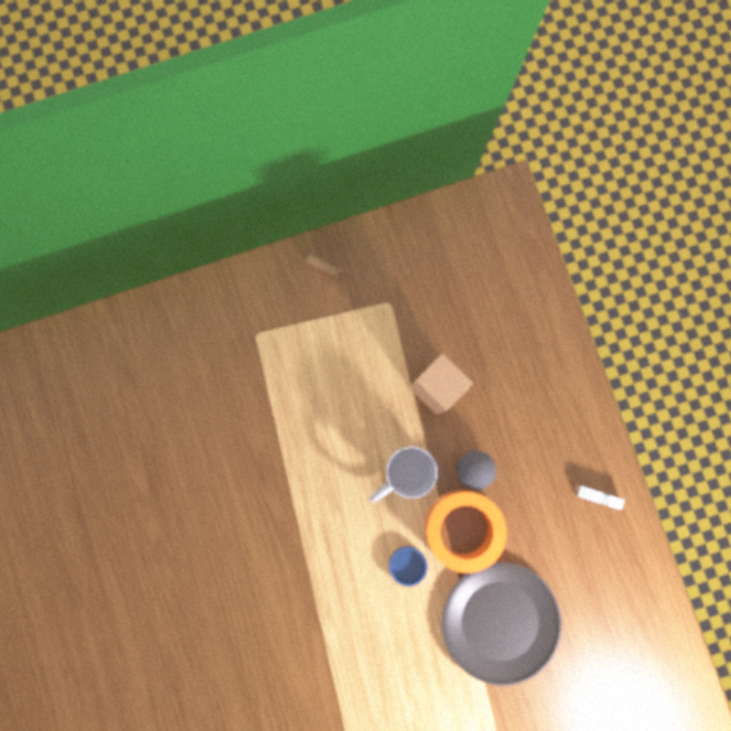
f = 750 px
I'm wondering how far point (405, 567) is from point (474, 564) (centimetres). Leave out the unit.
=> 10.5
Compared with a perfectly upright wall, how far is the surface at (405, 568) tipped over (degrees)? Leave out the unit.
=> 90
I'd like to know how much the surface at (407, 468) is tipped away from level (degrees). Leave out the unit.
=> 0
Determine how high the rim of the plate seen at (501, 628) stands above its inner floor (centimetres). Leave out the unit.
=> 1.4
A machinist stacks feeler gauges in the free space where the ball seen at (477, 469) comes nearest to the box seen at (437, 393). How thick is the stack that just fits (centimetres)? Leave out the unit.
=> 7.1
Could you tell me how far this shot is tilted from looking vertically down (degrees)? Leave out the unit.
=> 6
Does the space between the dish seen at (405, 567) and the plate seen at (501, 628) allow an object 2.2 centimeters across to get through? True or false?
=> True
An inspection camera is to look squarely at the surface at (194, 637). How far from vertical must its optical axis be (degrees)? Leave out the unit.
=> 0
